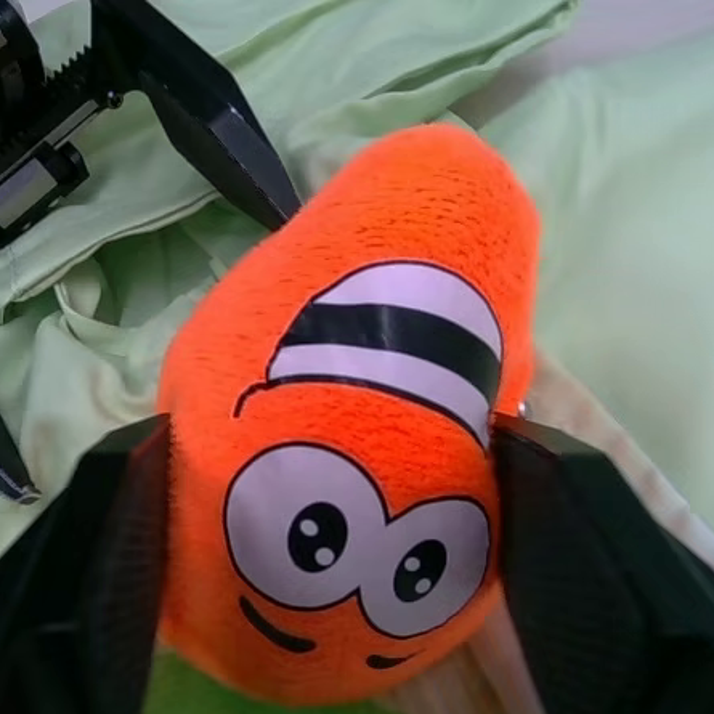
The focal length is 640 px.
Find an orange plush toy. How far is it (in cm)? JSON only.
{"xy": [334, 384], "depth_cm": 8.4}
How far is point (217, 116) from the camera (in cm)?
13.2
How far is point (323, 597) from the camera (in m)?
0.085
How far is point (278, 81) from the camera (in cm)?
22.0
